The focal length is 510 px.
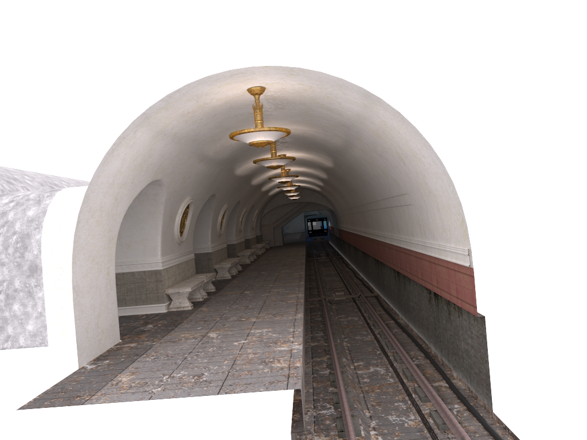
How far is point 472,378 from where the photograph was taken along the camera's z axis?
7.80 m

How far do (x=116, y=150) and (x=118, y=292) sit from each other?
16.7 ft

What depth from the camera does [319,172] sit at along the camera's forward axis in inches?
832

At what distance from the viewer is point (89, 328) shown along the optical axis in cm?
760

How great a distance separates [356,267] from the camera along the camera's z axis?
25753 millimetres

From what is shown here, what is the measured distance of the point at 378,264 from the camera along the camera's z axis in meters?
17.6

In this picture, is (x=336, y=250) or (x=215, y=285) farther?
(x=336, y=250)

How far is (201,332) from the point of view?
351 inches

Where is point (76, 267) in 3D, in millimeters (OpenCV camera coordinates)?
(-3107, 677, 7281)

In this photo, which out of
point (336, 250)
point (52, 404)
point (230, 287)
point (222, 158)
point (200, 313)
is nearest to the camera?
point (52, 404)

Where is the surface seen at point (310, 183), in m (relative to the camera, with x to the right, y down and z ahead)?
(1.00, -2.08, 29.05)

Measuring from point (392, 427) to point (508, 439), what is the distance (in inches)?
60.2

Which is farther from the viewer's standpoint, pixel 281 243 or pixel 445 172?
pixel 281 243

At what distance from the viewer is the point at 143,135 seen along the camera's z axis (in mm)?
7822

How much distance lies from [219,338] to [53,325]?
9.83ft

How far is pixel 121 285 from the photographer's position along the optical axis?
11505mm

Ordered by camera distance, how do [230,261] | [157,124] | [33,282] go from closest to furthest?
[157,124] < [33,282] < [230,261]

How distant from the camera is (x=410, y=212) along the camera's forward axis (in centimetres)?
1056

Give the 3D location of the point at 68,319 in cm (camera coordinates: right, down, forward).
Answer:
(-390, 172, 881)

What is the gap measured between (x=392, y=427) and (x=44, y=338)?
6028 millimetres

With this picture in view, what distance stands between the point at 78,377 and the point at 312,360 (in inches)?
192

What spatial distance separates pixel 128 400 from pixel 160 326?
169 inches

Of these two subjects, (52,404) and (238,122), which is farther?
(238,122)
